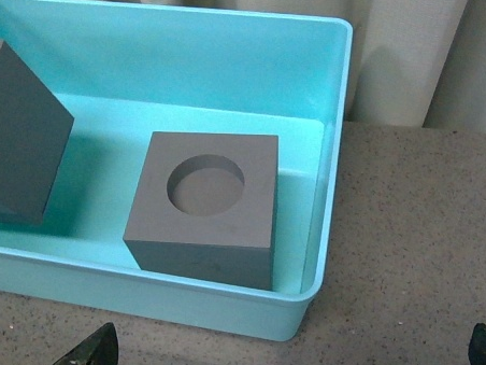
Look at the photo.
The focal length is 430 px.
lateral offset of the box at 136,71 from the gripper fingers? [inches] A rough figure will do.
Left: 5 in

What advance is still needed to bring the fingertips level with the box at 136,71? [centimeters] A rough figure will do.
35 cm

